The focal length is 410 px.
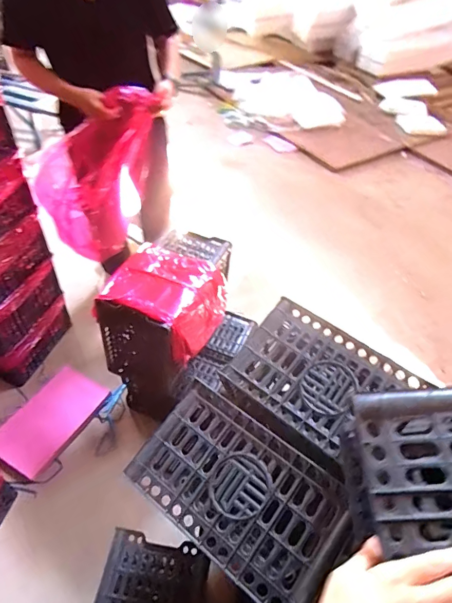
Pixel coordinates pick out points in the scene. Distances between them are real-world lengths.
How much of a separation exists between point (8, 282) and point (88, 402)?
1.668ft

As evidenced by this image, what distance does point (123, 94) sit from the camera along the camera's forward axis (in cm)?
112.4

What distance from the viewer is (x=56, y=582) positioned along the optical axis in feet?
3.942

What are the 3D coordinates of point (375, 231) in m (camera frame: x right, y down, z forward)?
(0.905, -0.421, 2.454)

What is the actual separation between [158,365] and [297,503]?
0.882 m

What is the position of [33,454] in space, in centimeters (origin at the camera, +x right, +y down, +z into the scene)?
(-64.8, 51.3, 136.3)

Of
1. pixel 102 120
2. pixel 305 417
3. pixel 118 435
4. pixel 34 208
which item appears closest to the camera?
pixel 305 417

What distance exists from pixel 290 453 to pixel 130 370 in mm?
853

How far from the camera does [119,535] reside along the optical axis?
0.933 meters

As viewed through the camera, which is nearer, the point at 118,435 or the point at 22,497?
the point at 22,497

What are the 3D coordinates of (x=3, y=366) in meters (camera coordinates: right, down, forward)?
(-0.799, 0.233, 1.457)

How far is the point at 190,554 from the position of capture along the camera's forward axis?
94.8 centimetres

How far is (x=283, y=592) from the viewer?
0.580 meters

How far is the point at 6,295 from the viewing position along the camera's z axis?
4.426 feet

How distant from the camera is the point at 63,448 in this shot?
1402mm

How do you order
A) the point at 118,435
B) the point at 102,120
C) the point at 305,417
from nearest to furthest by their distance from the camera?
the point at 305,417 → the point at 102,120 → the point at 118,435

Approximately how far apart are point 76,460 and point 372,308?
163.5 cm

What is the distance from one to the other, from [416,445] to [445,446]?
2.7 cm

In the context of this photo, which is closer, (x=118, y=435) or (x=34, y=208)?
(x=34, y=208)

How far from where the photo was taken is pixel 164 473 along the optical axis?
2.277 ft

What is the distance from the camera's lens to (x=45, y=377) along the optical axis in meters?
1.599

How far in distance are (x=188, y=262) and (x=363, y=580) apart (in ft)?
3.157
